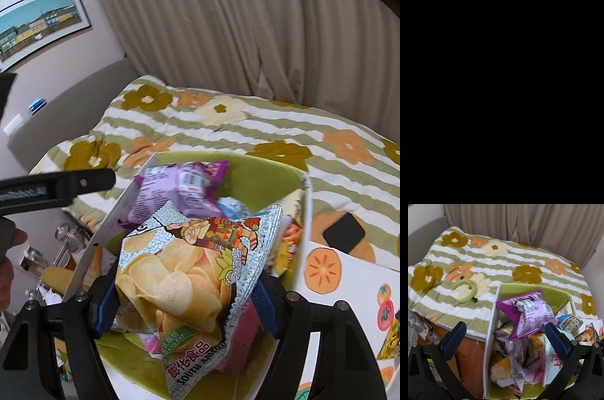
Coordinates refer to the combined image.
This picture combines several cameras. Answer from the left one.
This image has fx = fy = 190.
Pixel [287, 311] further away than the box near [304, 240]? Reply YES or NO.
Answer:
NO.
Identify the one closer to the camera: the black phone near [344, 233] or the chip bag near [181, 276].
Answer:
chip bag
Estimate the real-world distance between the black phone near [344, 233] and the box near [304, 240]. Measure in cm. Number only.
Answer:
48.3
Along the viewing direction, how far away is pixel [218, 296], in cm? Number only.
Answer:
7.8
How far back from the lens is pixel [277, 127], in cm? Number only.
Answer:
84.9
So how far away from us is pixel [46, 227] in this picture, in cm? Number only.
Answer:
98.7
